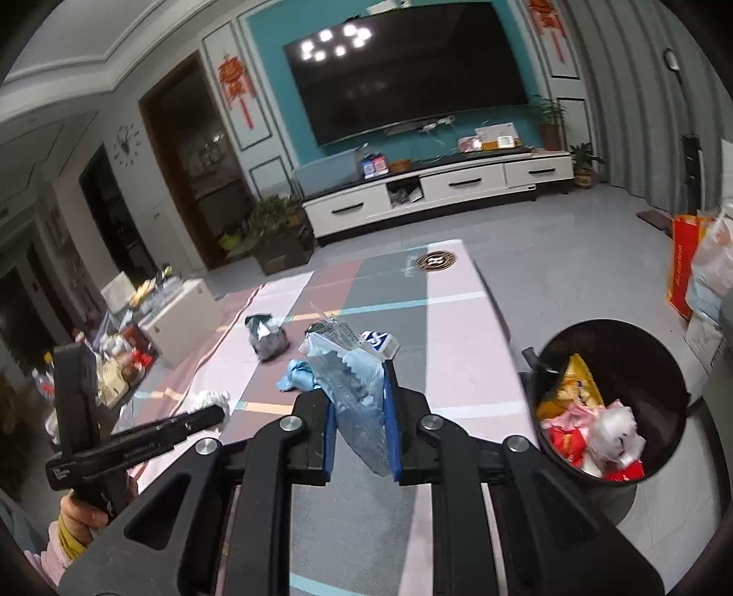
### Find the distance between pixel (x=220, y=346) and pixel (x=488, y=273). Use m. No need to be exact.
They're about 1.11 m apart.

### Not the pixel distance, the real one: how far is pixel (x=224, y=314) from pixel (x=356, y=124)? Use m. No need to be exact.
About 1.76 m.

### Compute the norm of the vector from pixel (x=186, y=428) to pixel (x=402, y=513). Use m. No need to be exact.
It's about 0.20 m.

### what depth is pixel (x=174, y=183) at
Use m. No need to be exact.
I'd say 2.30 m.

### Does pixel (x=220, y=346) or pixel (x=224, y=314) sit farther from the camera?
pixel (x=224, y=314)

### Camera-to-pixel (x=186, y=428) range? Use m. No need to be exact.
Somewhere near 0.18 m.

